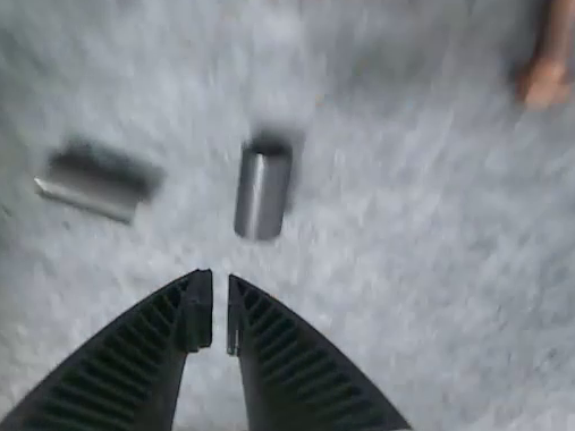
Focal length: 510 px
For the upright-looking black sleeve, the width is 0.7 inches.
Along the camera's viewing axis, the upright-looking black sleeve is 6.9 inches out.
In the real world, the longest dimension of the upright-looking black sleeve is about 1.6 inches.
